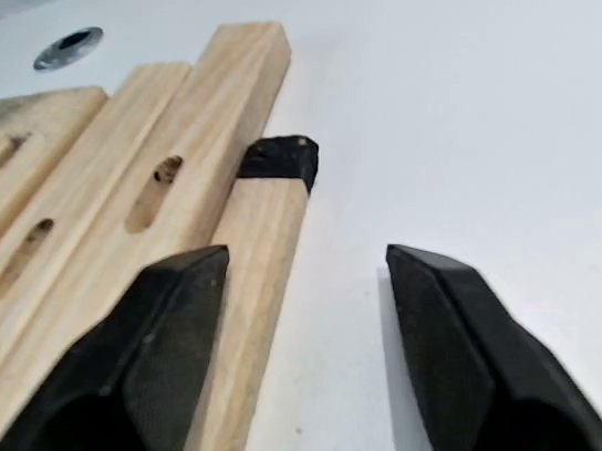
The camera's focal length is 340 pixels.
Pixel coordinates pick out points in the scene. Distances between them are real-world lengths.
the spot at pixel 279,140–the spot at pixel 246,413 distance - 9.5 cm
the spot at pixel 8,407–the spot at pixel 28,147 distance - 10.8 cm
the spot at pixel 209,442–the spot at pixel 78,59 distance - 28.0 cm
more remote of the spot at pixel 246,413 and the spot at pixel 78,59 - the spot at pixel 78,59
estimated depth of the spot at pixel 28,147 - 14.1 cm
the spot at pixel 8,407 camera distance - 7.8 cm
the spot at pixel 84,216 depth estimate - 11.2 cm
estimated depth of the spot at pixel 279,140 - 13.3 cm
